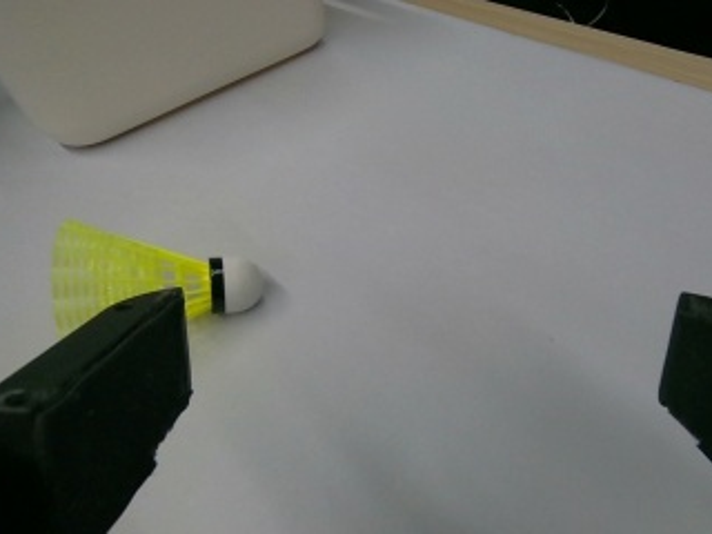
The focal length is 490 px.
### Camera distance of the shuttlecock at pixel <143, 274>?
8.0 in

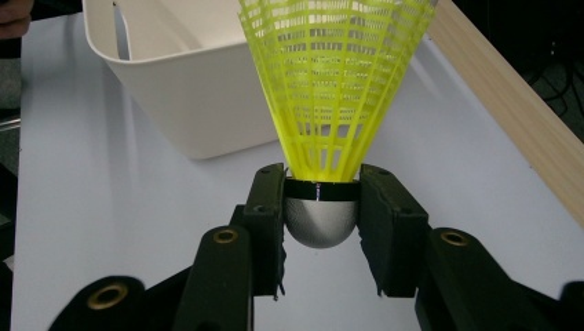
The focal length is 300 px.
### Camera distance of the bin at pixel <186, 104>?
8.7 in

